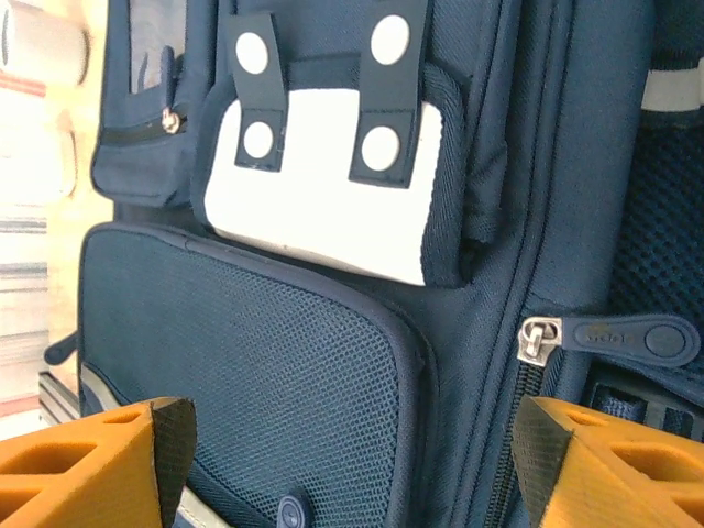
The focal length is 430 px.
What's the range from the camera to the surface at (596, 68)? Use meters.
Around 0.114 m.
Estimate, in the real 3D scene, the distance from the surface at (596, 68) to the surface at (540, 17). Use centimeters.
Around 2.2 cm.
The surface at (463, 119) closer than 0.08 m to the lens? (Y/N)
N.
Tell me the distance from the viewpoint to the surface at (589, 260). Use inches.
Around 4.7 in.
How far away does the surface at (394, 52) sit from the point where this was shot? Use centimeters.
Around 13.3 cm.
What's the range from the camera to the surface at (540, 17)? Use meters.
Around 0.119 m.
